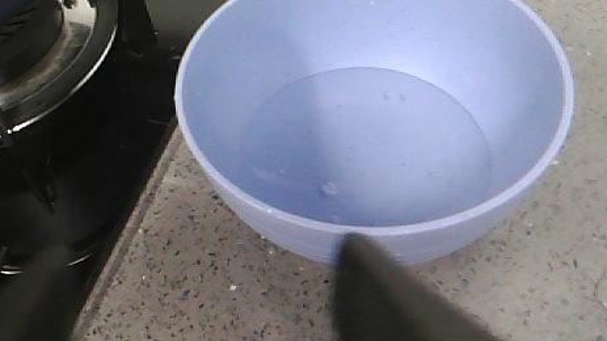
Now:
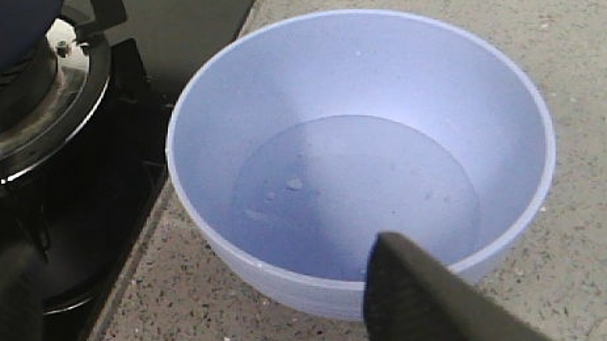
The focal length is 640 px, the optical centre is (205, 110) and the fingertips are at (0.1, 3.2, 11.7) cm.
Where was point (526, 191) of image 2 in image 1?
[539, 143]
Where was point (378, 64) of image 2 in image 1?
[392, 15]
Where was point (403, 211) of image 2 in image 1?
[413, 163]
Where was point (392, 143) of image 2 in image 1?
[404, 95]
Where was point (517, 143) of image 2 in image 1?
[533, 95]
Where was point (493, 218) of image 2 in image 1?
[504, 169]
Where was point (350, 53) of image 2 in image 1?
[363, 3]
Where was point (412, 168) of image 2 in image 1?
[423, 120]
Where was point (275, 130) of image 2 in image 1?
[286, 81]
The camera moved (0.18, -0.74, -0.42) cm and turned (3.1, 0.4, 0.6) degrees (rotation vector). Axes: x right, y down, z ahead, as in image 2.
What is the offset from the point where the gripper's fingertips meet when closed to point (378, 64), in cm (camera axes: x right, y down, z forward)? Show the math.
Same point in image 1: (392, 15)
Lens distortion: small
Without the rotation = (392, 15) rotated by (-3.1, -0.4, -0.6) degrees = (385, 48)
Disparity in y = 48 − 64 = -16 px
Pixels from centre = 48 − 110 = -62 px
Depth = (focal length × move down − pixels from centre × move ahead) ÷ disparity = (640 × (-0.74) − (-62) × (-0.42)) ÷ (-16) = (-473.6 − 26.04) ÷ (-16) = -499.64 ÷ (-16) = 31.2 cm
Right of the camera = (x − centre x) × depth ÷ focal length = (378 − 205) × 31.2 ÷ 640 = 8.4 cm
Down from the camera = (y − centre y) × depth ÷ focal length = (64 − 110) × 31.2 ÷ 640 = -2.2 cm
From the fingertips = (right, down, depth) − fingertips = (8.4, -2.2, 31.2) − (0.1, 3.2, 11.7) = (8.3, -5.4, 19.5) cm
Would closing now pinch that exact spot? no
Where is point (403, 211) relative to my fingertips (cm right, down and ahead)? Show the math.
Same point in image 1: (413, 163)
Lens distortion: small
Without the rotation = (413, 163) rotated by (-3.1, -0.4, -0.6) degrees = (410, 196)
Disparity in y = 196 − 211 = -15 px
Pixels from centre = 196 − 110 = 86 px
Depth = (focal length × move down − pixels from centre × move ahead) ÷ disparity = (640 × (-0.74) − 86 × (-0.42)) ÷ (-15) = (-473.6 − (-36.12)) ÷ (-15) = -437.48 ÷ (-15) = 29.2 cm
Right of the camera = (x − centre x) × depth ÷ focal length = (403 − 205) × 29.2 ÷ 640 = 9.0 cm
Down from the camera = (y − centre y) × depth ÷ focal length = (211 − 110) × 29.2 ÷ 640 = 4.6 cm
From the fingertips = (right, down, depth) − fingertips = (9.0, 4.6, 29.2) − (0.1, 3.2, 11.7) = (8.9, 1.4, 17.5) cm
Would closing now pinch that exact spot? no
